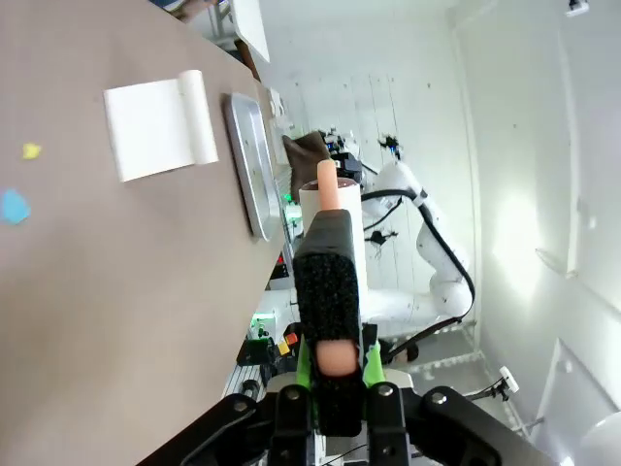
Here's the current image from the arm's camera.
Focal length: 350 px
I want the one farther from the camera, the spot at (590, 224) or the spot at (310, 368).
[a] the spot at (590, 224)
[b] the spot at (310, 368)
a

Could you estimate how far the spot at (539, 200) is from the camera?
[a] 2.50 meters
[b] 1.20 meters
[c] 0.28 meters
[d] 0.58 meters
a

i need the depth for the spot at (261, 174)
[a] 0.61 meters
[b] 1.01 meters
b

